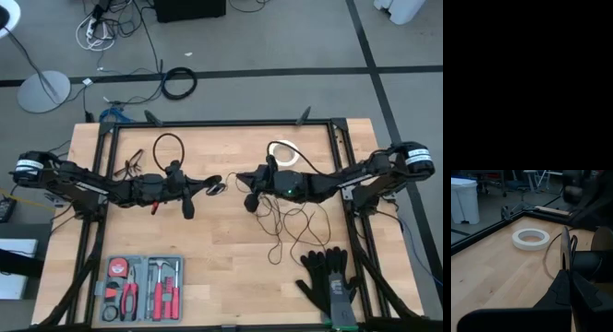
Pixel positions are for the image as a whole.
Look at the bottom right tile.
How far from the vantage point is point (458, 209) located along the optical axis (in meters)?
2.438

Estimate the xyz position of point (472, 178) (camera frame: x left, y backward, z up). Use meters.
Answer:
(1.301, -3.513, 1.620)

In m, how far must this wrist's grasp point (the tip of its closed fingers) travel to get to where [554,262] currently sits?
0.274

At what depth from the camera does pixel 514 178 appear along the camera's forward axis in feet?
10.288

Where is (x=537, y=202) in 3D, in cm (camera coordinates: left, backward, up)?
(-13.2, -340.4, 111.7)

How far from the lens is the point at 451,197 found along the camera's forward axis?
2.327m

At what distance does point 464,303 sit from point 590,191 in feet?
0.918

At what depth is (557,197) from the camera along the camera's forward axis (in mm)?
3850

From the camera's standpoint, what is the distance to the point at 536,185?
2.847m

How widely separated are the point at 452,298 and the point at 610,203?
305 mm

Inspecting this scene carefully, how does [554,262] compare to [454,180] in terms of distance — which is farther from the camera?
[454,180]

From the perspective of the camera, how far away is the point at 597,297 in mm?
63

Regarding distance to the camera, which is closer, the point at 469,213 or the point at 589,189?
the point at 589,189

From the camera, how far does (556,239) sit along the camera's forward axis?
0.486m

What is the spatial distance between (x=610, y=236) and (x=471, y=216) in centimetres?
263.8

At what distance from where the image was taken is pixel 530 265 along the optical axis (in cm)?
36.5

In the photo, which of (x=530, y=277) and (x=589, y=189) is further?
(x=530, y=277)

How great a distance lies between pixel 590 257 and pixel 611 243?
21mm

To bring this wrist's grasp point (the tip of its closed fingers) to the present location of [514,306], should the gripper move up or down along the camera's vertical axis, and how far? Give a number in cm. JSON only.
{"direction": "down", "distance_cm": 7.9}

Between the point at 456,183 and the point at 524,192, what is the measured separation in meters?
1.158

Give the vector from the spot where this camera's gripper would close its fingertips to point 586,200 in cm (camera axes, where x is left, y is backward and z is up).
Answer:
(-5.0, -9.4, 9.4)

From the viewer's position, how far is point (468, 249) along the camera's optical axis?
0.428m

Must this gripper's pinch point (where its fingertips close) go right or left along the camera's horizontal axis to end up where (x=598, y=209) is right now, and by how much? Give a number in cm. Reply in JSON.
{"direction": "right", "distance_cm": 5.9}

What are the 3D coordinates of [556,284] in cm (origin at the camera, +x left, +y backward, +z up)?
(-1.4, -7.9, -1.9)

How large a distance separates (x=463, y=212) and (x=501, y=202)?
139.0 centimetres

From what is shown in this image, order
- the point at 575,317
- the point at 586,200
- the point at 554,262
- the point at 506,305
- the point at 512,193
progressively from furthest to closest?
the point at 512,193 → the point at 554,262 → the point at 506,305 → the point at 586,200 → the point at 575,317

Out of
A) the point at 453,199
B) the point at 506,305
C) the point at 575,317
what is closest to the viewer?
the point at 575,317
